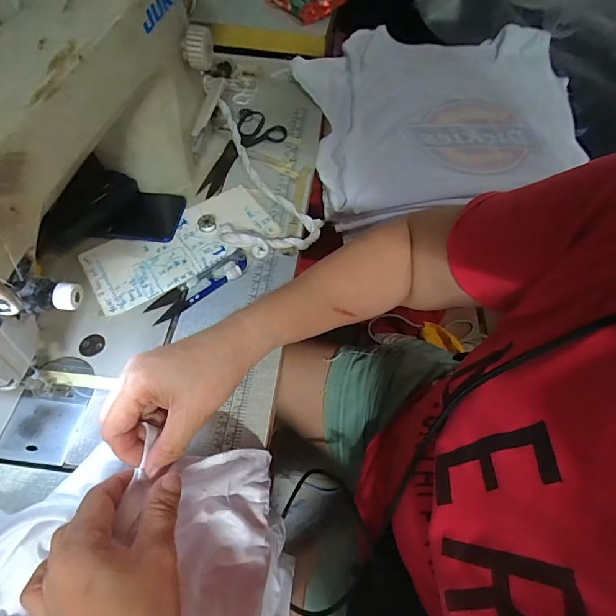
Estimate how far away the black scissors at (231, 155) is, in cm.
55.0
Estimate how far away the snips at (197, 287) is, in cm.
43.1
